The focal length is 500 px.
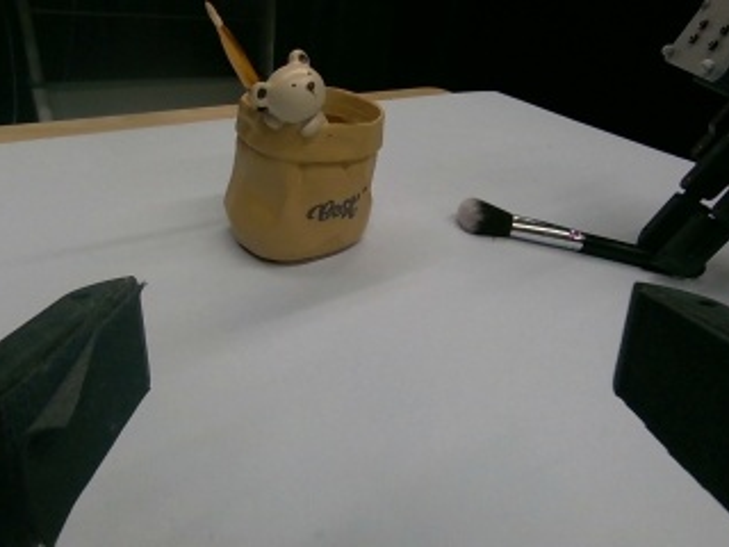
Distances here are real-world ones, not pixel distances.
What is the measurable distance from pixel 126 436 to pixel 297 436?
0.060m

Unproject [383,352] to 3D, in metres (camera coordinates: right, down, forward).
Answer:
(0.008, 0.035, 0.224)

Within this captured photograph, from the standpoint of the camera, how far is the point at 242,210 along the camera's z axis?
0.260m

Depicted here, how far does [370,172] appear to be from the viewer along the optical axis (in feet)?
0.887

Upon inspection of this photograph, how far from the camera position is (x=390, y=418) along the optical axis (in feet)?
0.634

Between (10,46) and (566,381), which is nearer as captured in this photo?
(566,381)

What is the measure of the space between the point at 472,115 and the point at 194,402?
493mm

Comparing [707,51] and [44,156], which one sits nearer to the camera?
[707,51]

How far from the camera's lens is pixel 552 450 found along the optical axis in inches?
7.62

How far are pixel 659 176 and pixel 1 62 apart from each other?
1645mm

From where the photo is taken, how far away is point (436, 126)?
520 millimetres

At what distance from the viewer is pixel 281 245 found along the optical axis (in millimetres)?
258

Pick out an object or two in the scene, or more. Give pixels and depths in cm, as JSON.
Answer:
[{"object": "pencil", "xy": [231, 42], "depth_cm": 19.8}, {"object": "brush", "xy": [531, 231], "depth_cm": 32.6}, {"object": "cup", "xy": [304, 172], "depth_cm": 24.0}, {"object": "small bear", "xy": [290, 90], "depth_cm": 21.2}]

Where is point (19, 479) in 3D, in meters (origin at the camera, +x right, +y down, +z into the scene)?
(-0.041, 0.024, 0.055)

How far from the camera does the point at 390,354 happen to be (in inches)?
8.80

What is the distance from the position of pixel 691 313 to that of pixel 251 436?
14.2cm

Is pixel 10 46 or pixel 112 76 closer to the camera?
pixel 10 46

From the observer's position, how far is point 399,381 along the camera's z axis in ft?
0.690
